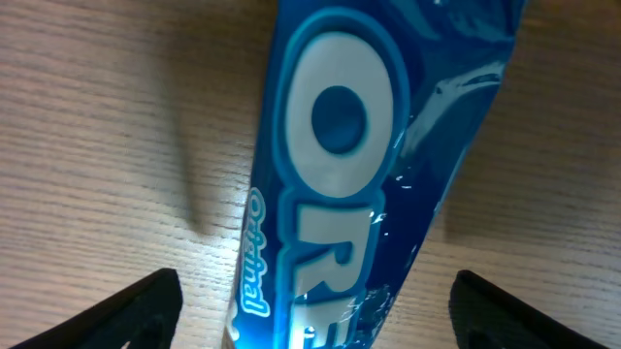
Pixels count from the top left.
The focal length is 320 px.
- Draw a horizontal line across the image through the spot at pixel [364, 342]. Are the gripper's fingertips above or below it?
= above
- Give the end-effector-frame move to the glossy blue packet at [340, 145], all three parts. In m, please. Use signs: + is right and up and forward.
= (+0.006, +0.051, -0.015)
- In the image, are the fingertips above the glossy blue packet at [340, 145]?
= no
